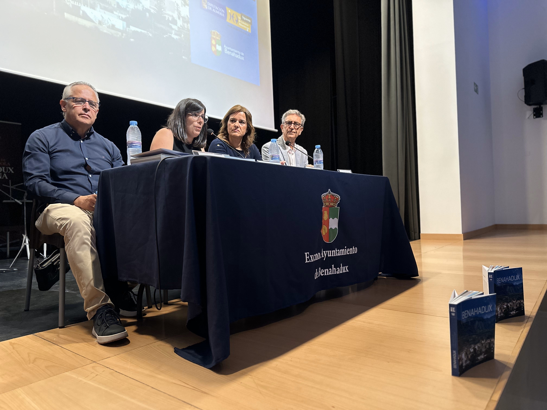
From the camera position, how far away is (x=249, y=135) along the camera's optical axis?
101 inches

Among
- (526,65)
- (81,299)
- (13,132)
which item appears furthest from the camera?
(526,65)

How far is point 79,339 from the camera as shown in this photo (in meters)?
1.33

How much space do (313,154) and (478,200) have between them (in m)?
3.08

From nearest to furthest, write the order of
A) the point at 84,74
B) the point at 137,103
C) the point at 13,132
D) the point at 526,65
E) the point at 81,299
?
the point at 81,299 → the point at 84,74 → the point at 137,103 → the point at 13,132 → the point at 526,65

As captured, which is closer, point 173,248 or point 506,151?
point 173,248

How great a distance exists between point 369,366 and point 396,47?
4078 millimetres

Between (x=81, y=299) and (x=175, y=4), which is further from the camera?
(x=175, y=4)

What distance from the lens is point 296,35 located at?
560cm

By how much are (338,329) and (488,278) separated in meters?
0.56

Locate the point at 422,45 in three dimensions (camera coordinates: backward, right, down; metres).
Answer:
(-4.18, 1.68, -1.81)

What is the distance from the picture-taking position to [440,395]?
85cm

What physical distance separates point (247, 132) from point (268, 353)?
1723mm

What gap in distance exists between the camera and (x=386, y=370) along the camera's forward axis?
0.99 m

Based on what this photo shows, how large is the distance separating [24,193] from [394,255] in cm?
424

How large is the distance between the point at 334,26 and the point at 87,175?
4.30 meters

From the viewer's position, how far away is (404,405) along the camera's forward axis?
2.68 ft

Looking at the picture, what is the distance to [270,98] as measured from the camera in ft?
15.4

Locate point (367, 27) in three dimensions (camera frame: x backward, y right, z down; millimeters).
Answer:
(-4797, 1226, -2304)

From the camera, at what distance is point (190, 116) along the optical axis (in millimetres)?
2018

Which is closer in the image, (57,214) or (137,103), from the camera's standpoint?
(57,214)

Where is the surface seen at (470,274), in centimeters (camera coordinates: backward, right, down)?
(-219, 117, 41)

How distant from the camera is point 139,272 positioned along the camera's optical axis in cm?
132
